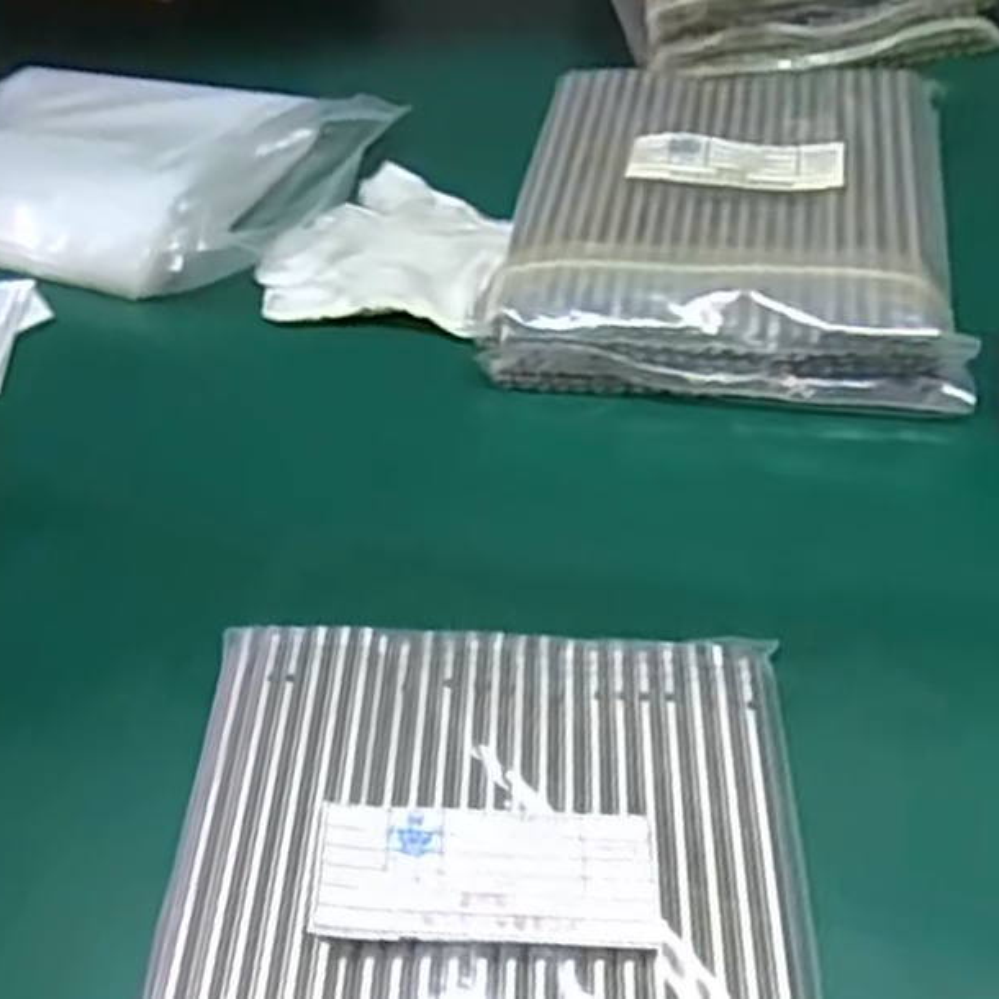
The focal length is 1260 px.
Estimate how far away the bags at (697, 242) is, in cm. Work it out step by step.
Edges: (479, 343), (979, 343)
Actual span ≈ 23.6 cm
Span in pixels = 979 − 479 = 500 px
Distance from the camera = focal length × actual span ÷ span in pixels = 1260 × 23.6 ÷ 500 = 59.5 cm
